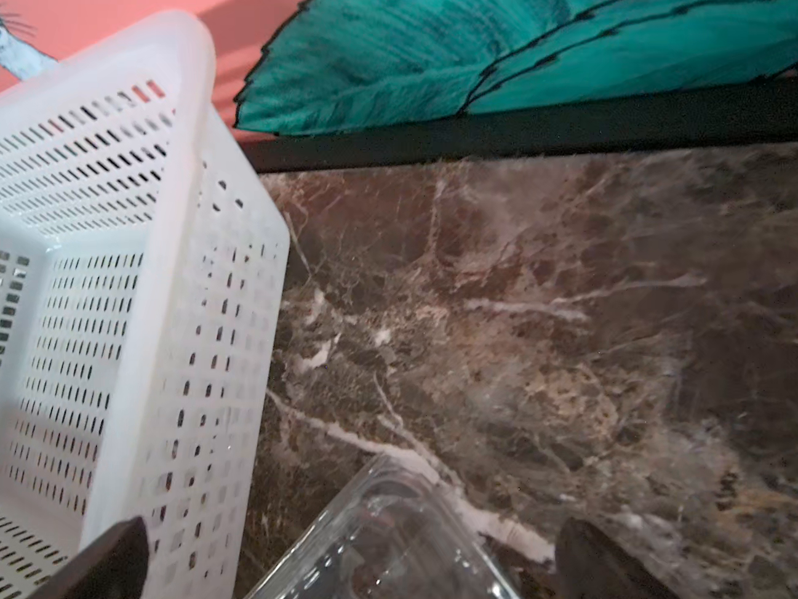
How much reach is still needed along the approach axis to get level with the white basket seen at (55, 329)? Measure in mm. approx. 228 millimetres
For alignment with the white basket, what lateral step should the arm take? Measure in mm. left by 239 millimetres
